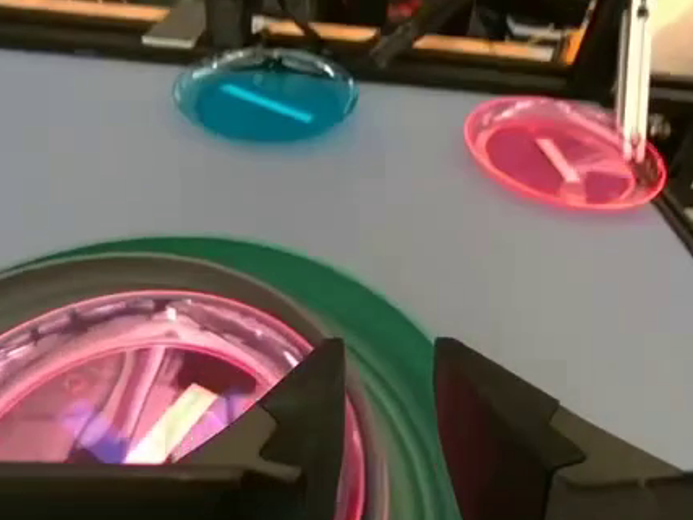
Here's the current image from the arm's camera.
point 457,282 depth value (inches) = 12
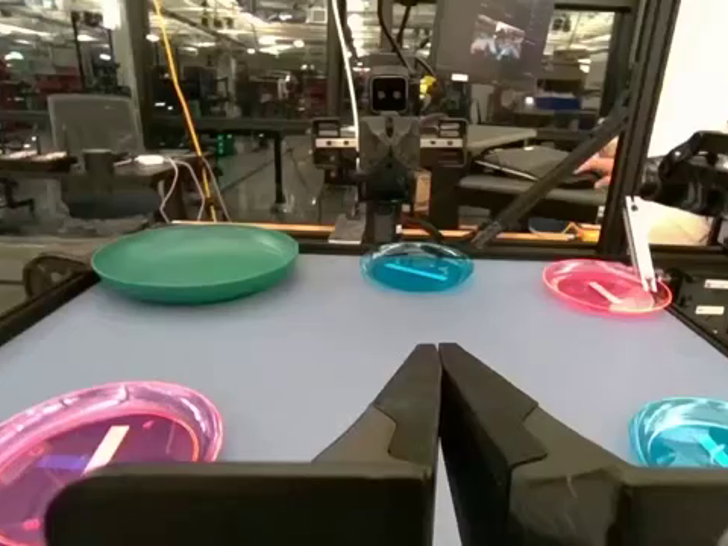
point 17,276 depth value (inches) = 111
